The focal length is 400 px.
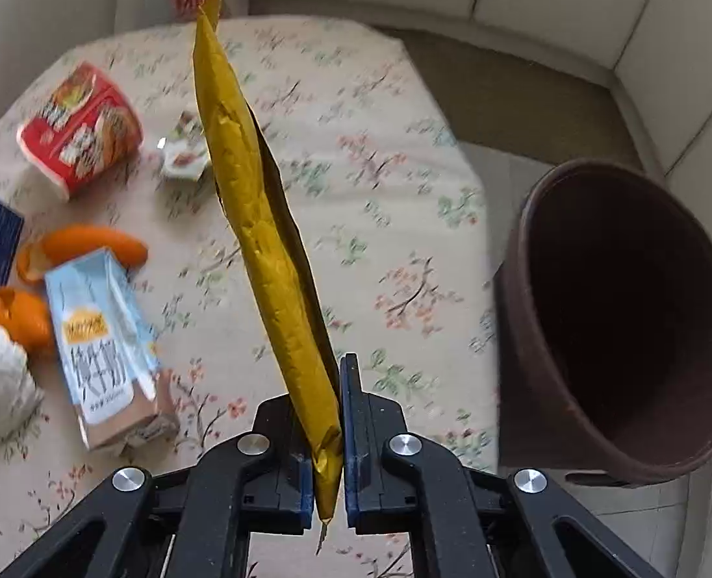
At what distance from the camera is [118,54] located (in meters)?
0.365

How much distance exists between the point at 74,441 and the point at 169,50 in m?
0.412

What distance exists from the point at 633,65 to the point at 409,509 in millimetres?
1054

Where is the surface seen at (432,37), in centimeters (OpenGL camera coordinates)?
(20.1, 61.9, -84.3)

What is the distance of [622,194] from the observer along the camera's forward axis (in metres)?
0.303

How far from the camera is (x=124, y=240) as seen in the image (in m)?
0.236

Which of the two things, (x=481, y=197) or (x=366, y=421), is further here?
(x=481, y=197)

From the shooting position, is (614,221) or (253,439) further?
(614,221)

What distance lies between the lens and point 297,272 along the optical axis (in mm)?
80

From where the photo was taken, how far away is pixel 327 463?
0.258 ft

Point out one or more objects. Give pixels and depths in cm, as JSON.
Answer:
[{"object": "yellow snack wrapper", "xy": [260, 234], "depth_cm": 7.1}, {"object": "brown bin", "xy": [624, 326], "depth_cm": 39.0}, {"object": "floral table", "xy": [395, 247], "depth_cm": 26.8}]

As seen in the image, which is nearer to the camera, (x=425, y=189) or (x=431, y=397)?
(x=431, y=397)

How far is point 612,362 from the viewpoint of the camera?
412 millimetres

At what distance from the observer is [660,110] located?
593 mm

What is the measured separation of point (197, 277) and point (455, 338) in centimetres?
16.8

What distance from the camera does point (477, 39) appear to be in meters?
0.817

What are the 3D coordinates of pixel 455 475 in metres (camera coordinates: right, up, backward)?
(0.020, -0.037, -0.071)

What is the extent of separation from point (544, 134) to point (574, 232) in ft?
1.586
